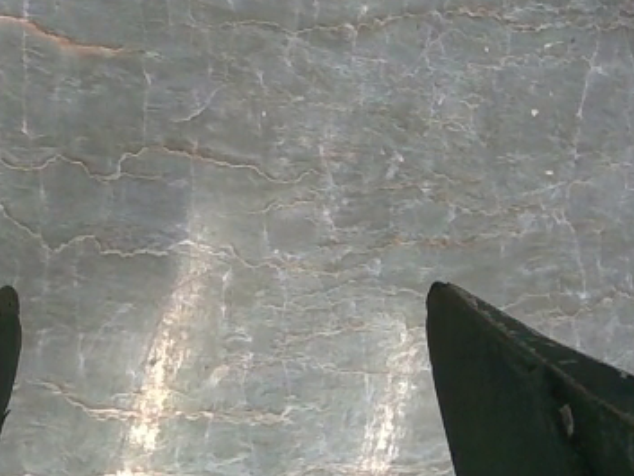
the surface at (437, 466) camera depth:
29.9 centimeters
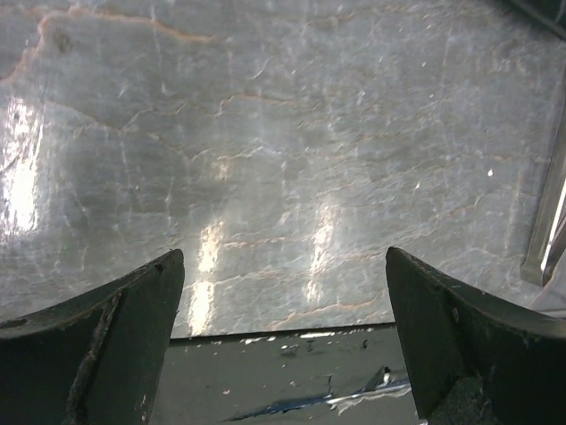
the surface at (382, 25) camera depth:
24.8 centimeters
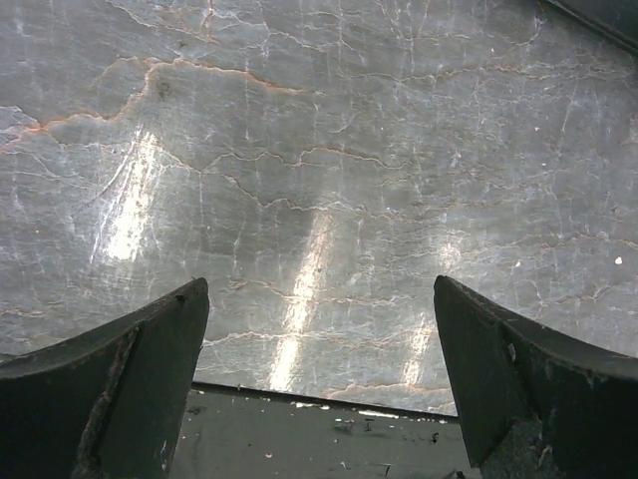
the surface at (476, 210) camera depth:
26.9 centimeters
